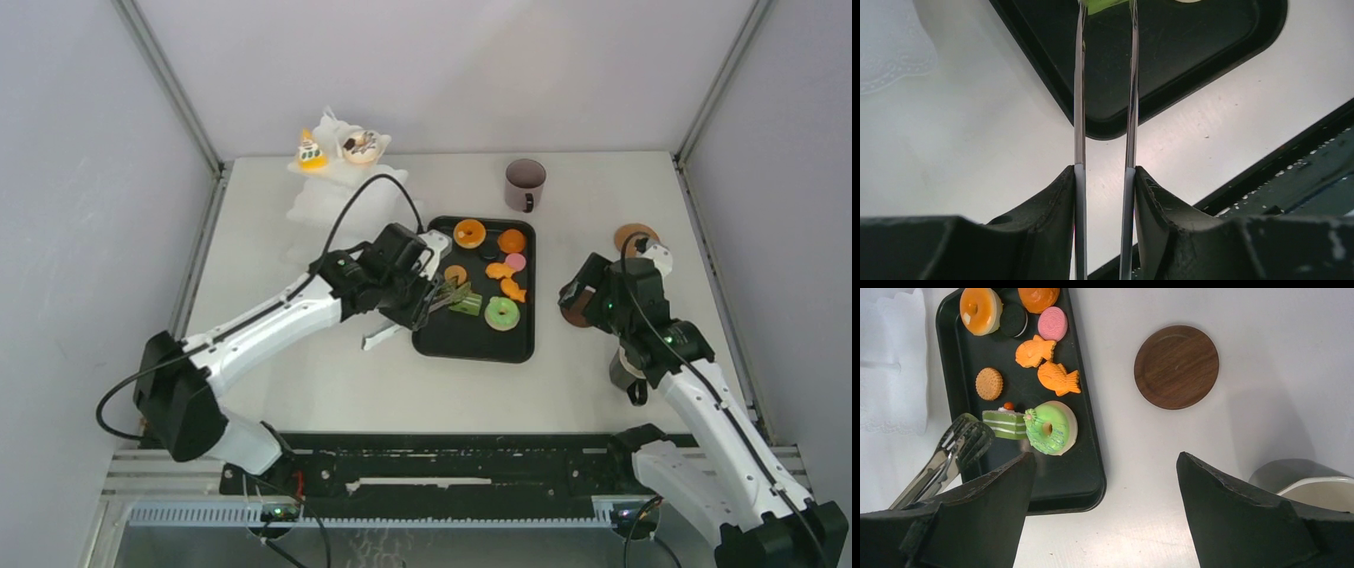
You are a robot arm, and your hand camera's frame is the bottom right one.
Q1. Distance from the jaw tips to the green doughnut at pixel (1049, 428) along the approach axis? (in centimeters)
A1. The remaining forward travel before the fingers are even with the green doughnut at pixel (1049, 428) is 12 cm.

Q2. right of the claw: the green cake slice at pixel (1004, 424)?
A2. No.

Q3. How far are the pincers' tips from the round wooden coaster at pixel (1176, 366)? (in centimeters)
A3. The gap from the gripper tips to the round wooden coaster at pixel (1176, 366) is around 16 cm.

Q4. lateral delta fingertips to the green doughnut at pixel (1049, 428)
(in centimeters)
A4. The lateral move that lines the hand up with the green doughnut at pixel (1049, 428) is 7 cm left.

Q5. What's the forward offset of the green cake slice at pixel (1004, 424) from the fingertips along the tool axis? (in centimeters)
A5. The approach depth from the fingertips to the green cake slice at pixel (1004, 424) is about 13 cm.

